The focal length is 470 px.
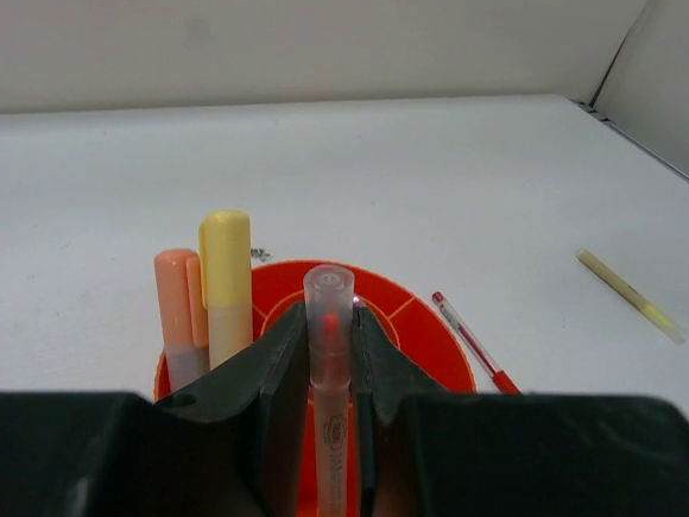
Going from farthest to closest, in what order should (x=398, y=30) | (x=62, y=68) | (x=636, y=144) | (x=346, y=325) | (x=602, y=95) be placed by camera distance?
(x=602, y=95), (x=636, y=144), (x=398, y=30), (x=62, y=68), (x=346, y=325)

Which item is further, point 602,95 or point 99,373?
point 602,95

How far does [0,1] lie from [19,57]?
0.049m

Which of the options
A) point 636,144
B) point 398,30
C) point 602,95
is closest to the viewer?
point 398,30

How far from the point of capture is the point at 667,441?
0.032 meters

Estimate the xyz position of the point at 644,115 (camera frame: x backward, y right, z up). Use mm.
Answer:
(-778, 509, 242)

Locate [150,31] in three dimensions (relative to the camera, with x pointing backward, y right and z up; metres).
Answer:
(-0.478, -0.201, 0.235)

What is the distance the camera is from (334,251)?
16.30 inches

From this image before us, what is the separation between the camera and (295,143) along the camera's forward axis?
0.531 meters

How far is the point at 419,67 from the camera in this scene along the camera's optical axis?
0.644m

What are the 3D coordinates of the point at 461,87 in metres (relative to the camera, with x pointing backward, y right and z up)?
(-0.701, 0.177, 0.259)

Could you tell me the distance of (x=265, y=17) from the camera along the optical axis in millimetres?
515

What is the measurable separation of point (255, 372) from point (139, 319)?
0.893 ft

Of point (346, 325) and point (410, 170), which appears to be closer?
point (346, 325)

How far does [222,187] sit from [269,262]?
0.361ft

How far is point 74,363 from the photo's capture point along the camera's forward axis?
296mm

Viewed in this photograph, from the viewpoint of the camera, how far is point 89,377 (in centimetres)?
29.1

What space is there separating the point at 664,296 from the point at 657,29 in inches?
20.83

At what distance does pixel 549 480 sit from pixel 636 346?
1.432 ft

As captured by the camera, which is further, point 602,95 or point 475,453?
point 602,95

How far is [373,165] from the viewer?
52.7 cm

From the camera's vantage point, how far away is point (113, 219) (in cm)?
39.5

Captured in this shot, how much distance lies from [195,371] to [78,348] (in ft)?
0.491
